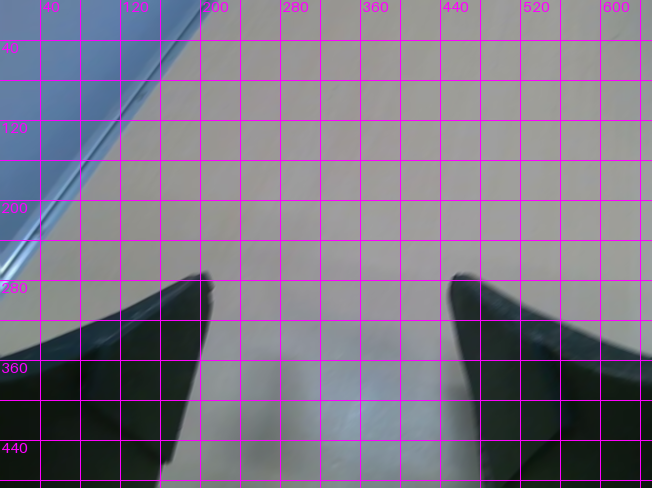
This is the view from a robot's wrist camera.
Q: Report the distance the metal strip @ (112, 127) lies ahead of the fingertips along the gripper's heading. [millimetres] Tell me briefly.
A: I'd say 171mm.
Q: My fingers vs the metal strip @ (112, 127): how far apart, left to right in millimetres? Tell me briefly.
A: Around 159mm to the left.
